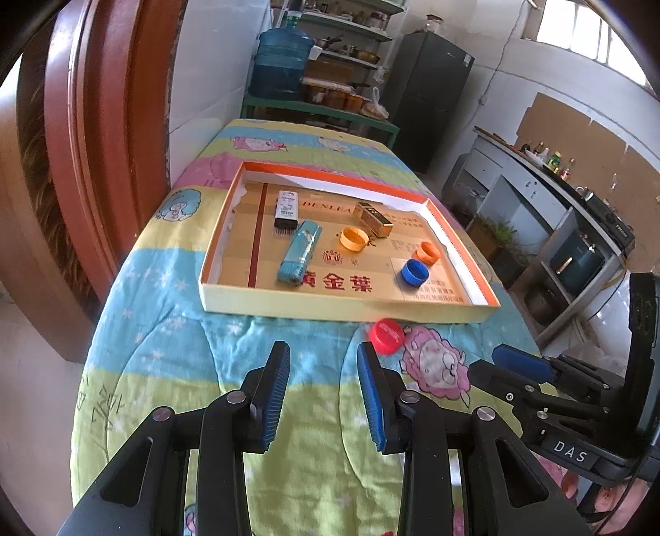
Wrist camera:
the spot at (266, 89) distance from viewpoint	94.4 cm
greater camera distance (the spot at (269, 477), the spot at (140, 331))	The spot at (140, 331)
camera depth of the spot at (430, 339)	22.2 cm
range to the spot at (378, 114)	110.7 cm
